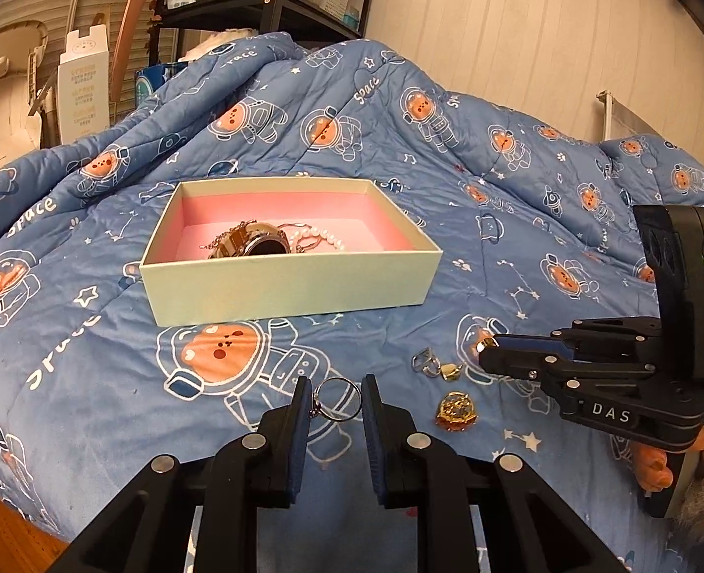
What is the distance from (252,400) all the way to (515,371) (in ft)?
0.49

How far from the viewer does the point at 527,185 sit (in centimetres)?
51.5

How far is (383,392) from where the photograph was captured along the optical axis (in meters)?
0.17

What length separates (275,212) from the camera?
1.007ft

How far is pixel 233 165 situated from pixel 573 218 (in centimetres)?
65.1

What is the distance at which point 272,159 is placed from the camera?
42.1 cm

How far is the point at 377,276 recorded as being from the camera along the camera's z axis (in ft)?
0.67

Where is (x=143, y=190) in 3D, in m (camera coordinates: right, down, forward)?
(-0.272, -0.131, 0.317)

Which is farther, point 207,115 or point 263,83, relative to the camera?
point 263,83

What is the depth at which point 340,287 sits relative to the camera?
20.0 cm

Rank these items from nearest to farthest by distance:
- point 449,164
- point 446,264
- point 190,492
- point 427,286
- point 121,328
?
point 190,492 < point 121,328 < point 427,286 < point 446,264 < point 449,164

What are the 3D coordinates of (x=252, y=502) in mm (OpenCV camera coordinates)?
(-24, 52, 57)

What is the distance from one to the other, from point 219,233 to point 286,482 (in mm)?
259

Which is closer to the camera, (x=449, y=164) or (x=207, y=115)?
(x=207, y=115)

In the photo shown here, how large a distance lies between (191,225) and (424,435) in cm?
29.4

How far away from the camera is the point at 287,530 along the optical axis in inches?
3.72

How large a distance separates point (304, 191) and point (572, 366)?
28.0cm

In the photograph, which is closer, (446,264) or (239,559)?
(239,559)

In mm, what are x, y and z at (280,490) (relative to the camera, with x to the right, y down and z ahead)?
(-18, 51, 62)

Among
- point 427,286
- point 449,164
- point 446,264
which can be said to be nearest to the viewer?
point 427,286

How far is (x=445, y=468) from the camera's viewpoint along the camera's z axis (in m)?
0.07

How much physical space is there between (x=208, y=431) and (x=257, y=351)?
58 millimetres

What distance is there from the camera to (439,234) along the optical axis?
35.7 cm
